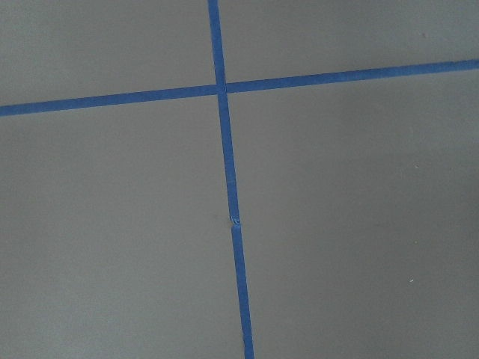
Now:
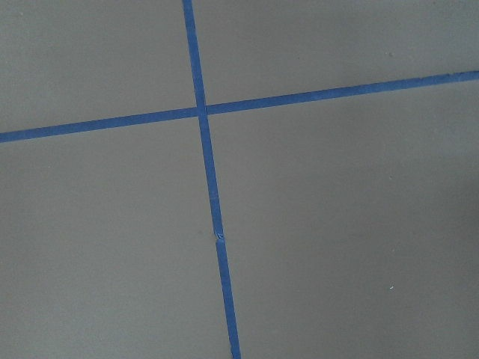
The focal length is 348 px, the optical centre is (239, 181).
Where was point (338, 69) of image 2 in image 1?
[368, 49]
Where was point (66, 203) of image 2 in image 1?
[76, 182]
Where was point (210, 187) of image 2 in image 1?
[227, 170]
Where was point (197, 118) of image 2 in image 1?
[216, 96]
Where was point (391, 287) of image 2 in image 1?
[411, 280]
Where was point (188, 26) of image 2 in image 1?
out of view
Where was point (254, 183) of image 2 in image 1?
[274, 167]
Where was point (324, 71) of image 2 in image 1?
[353, 50]
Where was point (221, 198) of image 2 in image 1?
[239, 182]
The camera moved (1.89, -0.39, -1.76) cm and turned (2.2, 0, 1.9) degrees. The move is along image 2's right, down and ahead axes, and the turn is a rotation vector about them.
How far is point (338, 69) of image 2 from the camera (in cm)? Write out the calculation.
Match in image 1: (368, 49)
Lens distortion: small
Without the rotation = (368, 49) rotated by (-2.2, 0, -1.9) degrees = (362, 60)
Shift in x = 362 - 338 = 24 px
Pixels from centre = 362 - 239 = 123 px
Depth = (focal length * move right - pixels from centre * move ahead) / shift = (348 * 1.89 - 123 * (-1.76)) / 24 = (657.72 - (-216.48)) / 24 = 874.2 / 24 = 36.4 cm
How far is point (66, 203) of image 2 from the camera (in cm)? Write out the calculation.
Match in image 1: (76, 182)
Lens distortion: small
Without the rotation = (76, 182) rotated by (-2.2, 0, -1.9) degrees = (76, 201)
Shift in x = 76 - 66 = 10 px
Pixels from centre = 76 - 239 = -163 px
Depth = (focal length * move right - pixels from centre * move ahead) / shift = (348 * 1.89 - (-163) * (-1.76)) / 10 = (657.72 - 286.88) / 10 = 370.84 / 10 = 37.1 cm
